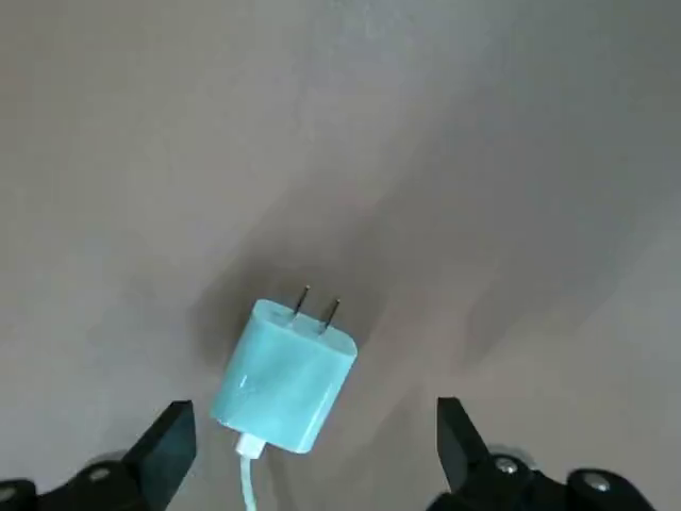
<question>i need the depth for the spot at 636,144</question>
<answer>Maybe 0.169m.</answer>
<question>Looking at this photo, is the spot at 413,292 farther from the camera than the spot at 499,473? (Y/N)</question>
<answer>Y</answer>
<question>Estimate how far from the lens the spot at 83,35 is.</question>
<answer>Somewhere near 0.151m.</answer>
<question>Estimate how far from the lens the spot at 26,376 is.</question>
<answer>It's roughly 0.170m from the lens.</answer>
<question>The spot at 205,116: more than 0.06m from the lens or not? (Y/N)</question>
<answer>Y</answer>
<question>How far does the spot at 419,310 lie from the point of view of this shot?</question>
<answer>Maybe 0.175m.</answer>
